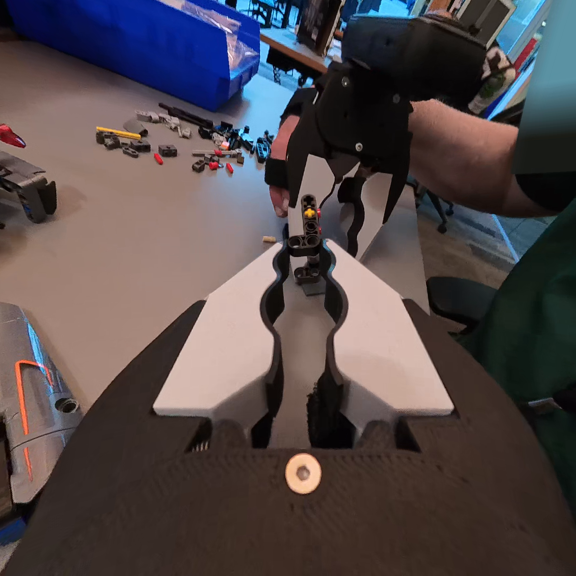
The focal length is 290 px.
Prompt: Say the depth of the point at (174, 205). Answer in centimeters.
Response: 26.7 centimeters

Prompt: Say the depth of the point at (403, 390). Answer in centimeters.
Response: 6.7 centimeters

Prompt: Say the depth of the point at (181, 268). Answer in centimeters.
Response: 22.5 centimeters

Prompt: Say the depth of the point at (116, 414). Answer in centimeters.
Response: 6.6 centimeters

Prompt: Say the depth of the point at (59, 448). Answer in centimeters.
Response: 12.6 centimeters

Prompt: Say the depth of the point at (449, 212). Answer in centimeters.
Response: 233.1 centimeters

